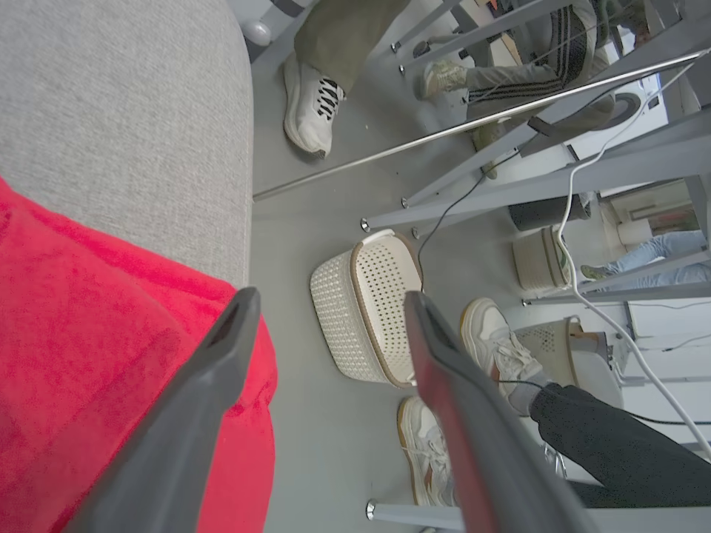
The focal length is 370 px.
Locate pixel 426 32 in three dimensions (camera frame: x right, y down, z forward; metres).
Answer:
(0.318, -1.059, 1.664)

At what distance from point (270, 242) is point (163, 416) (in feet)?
2.810

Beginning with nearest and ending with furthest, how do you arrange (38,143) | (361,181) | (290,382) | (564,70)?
(38,143), (290,382), (361,181), (564,70)

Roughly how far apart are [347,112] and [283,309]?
700 millimetres

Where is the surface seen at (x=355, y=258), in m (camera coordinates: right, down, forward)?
(-0.001, -0.018, 0.860)

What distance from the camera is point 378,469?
3.386 ft

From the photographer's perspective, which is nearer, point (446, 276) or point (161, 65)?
point (161, 65)

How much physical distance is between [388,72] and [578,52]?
648mm

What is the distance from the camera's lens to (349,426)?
0.986 meters

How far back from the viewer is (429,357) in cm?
8.5

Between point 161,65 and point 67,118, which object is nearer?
point 67,118

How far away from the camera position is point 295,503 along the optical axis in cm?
81.8

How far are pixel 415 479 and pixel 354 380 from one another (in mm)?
386

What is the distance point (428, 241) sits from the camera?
1413 millimetres

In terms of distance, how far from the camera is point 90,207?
0.529 feet

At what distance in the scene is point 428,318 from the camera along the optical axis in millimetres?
95

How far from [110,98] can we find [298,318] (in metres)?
0.784

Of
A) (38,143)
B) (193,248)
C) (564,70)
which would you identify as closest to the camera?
(38,143)

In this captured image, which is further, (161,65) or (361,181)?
(361,181)

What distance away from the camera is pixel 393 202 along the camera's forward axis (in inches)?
48.66

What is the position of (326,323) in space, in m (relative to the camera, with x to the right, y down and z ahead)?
(-0.078, 0.151, 0.957)

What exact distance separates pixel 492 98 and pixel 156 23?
1.538 m

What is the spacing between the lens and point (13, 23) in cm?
14.6
